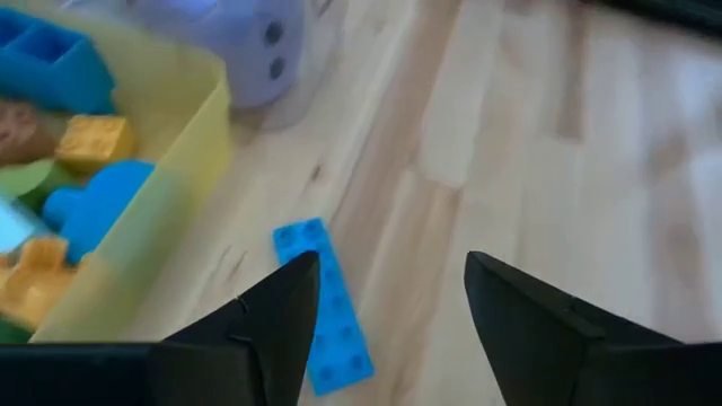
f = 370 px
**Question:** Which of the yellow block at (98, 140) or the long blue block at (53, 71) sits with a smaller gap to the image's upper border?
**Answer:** the long blue block

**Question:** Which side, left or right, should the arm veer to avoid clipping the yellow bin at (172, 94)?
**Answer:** right

